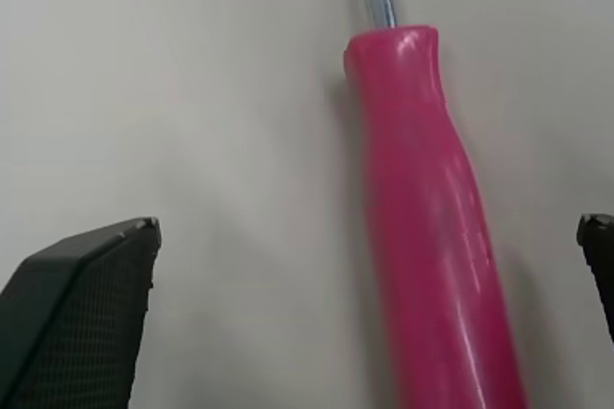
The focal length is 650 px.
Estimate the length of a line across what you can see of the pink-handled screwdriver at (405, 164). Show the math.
Real size ~ 1.7 cm
Opposite edges: (366, 174), (465, 151)
Apparent size = sqrt((465 - 366)**2 + (174 - 151)**2) = 102 px
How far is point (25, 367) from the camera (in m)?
0.06
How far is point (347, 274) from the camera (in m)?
0.12
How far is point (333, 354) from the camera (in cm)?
11.4
